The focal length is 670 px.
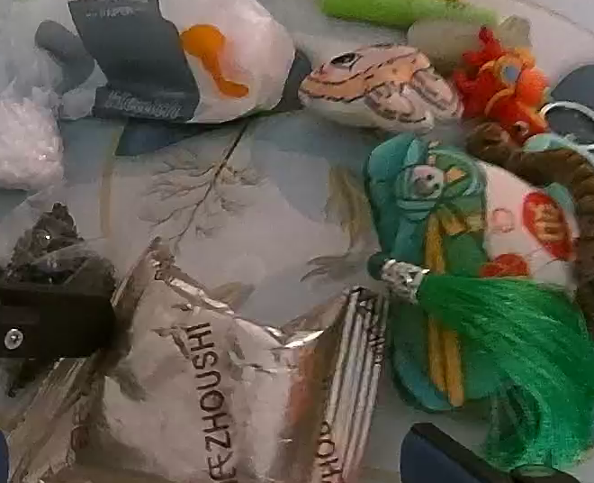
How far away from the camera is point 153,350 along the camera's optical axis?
0.162 metres

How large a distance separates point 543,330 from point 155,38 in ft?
0.557

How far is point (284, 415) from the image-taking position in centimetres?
15.8

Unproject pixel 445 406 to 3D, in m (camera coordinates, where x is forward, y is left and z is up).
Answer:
(0.178, -0.041, -0.045)

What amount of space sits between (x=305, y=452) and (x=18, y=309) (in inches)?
3.04

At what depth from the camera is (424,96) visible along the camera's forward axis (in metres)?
0.231

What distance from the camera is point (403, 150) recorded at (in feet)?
0.638

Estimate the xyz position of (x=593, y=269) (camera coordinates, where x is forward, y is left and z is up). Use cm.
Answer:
(17.4, -8.3, -0.7)

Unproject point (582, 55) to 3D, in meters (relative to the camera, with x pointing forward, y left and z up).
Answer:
(0.284, -0.134, 0.086)

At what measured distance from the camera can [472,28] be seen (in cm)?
27.0

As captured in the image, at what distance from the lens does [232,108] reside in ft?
0.819

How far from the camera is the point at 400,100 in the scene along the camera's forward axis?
226 mm

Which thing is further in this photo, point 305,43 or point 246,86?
point 305,43

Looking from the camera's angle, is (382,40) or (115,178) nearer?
(115,178)

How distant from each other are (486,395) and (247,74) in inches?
5.49

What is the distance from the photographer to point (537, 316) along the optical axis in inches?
6.69

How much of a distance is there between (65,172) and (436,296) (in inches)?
6.15

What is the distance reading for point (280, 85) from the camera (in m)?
0.253

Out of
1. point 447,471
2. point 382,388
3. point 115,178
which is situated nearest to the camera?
point 447,471

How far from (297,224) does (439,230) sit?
2.59 inches

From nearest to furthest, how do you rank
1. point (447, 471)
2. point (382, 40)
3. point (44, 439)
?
point (447, 471)
point (44, 439)
point (382, 40)

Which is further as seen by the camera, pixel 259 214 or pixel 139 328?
pixel 259 214

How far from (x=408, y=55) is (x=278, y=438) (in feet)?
0.492
